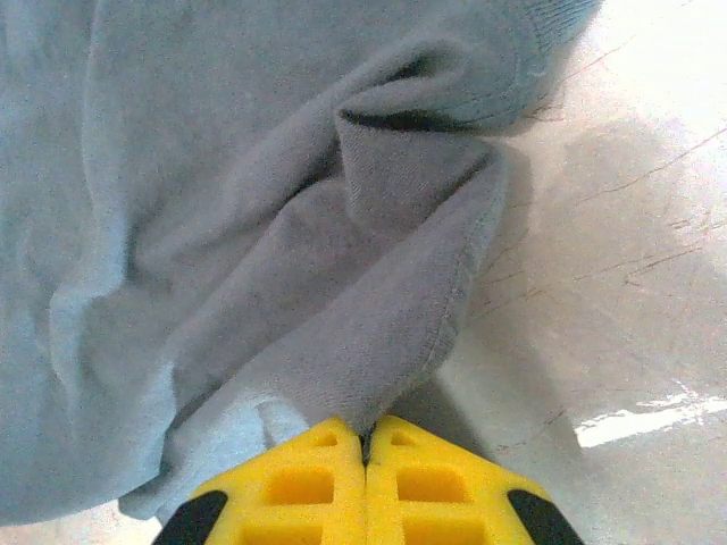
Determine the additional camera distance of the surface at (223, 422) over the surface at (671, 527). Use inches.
Roughly 1.9 inches
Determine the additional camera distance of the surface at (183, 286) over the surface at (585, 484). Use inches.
Roughly 2.2 inches
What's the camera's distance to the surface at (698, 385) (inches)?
Roughly 4.6 inches
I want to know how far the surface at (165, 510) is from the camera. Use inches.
Roughly 8.7 inches
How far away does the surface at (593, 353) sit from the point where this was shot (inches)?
Roughly 5.0 inches
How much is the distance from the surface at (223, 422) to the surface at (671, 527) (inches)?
Roughly 6.0 inches
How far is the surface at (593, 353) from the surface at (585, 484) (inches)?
Roughly 1.7 inches
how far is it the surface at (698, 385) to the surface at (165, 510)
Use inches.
Roughly 9.1 inches
